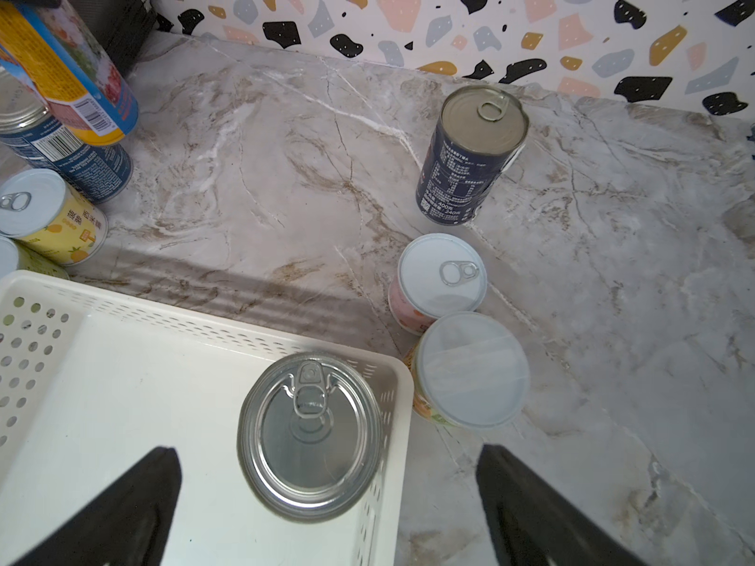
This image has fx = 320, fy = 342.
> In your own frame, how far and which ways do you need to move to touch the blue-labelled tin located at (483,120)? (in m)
0.129 metres right, 0.081 metres up and 0.240 metres forward.
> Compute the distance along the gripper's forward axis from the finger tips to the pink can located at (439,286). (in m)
0.178 metres.
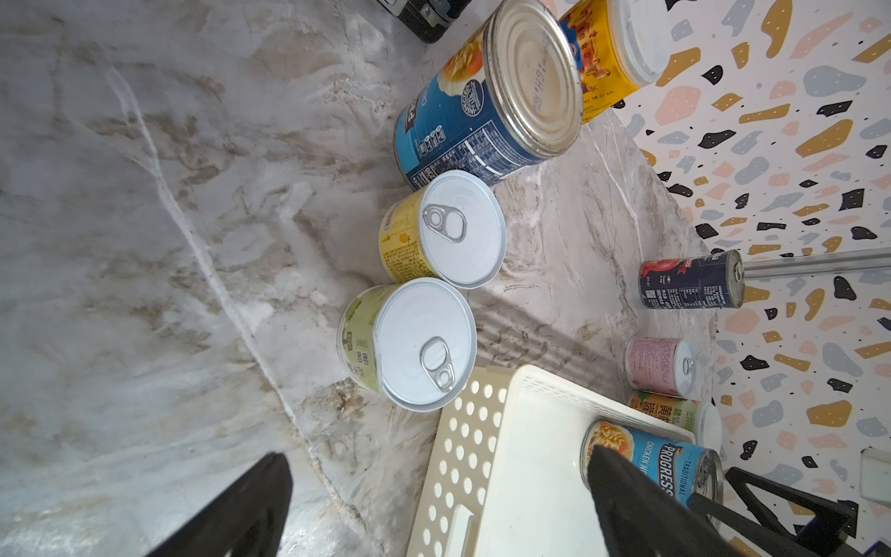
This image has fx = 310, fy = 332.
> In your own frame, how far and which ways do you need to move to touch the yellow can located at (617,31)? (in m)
0.106 metres right, 0.132 metres up and 0.169 metres forward.
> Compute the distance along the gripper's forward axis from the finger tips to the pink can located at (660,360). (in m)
0.268 metres.
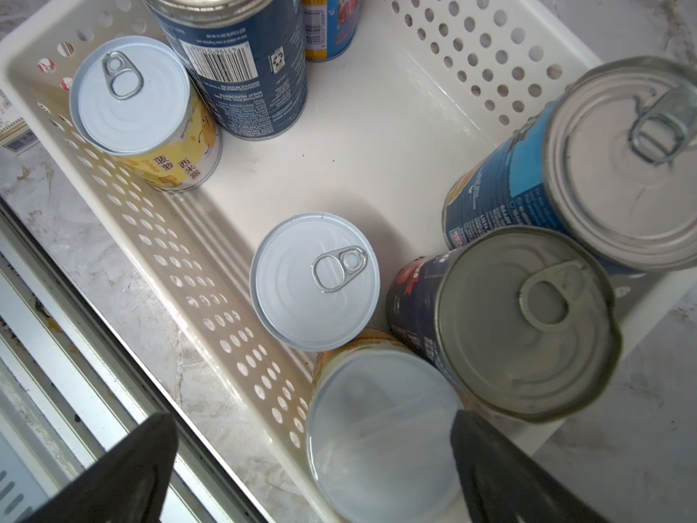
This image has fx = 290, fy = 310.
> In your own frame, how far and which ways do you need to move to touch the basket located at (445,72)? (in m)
0.099 metres right, 0.107 metres up and 0.205 metres forward.
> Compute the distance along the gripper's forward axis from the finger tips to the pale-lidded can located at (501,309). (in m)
0.039 metres.
